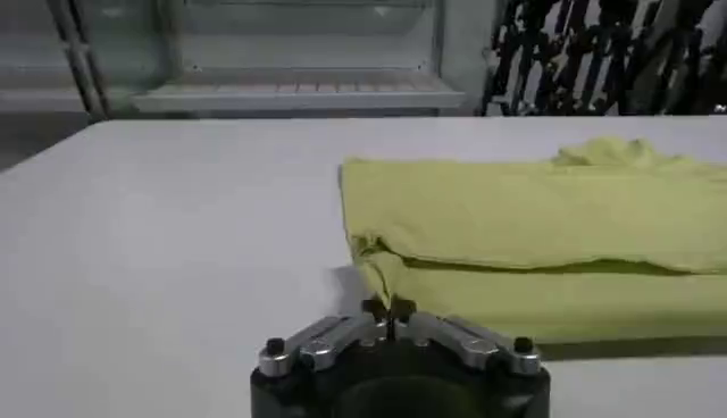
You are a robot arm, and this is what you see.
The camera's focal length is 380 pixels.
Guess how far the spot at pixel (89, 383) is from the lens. It's roughly 7.5 inches from the lens.
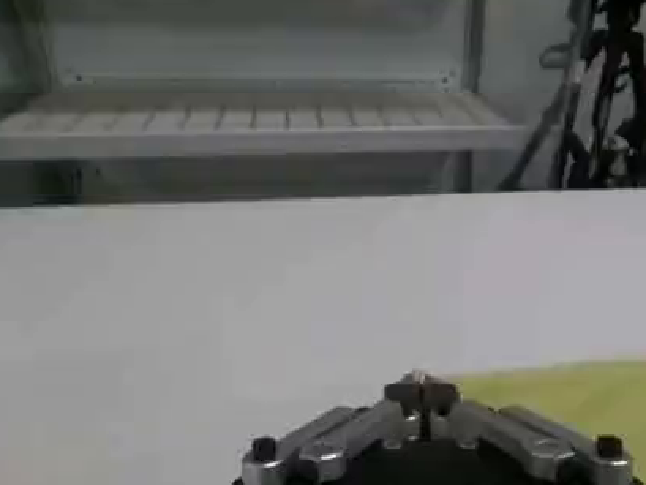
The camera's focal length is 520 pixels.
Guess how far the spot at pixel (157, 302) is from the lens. It's roughly 12.5 inches from the lens.
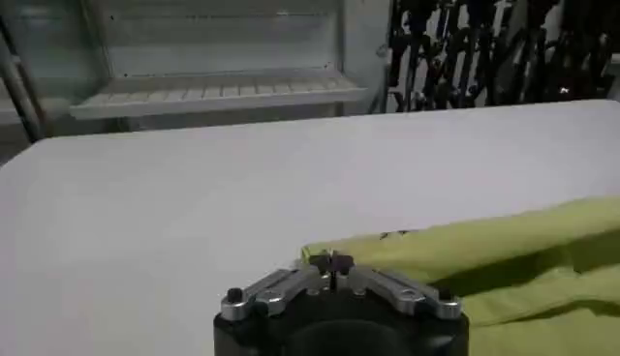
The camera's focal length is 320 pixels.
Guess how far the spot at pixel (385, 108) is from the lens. It's roughly 39.1 inches from the lens.
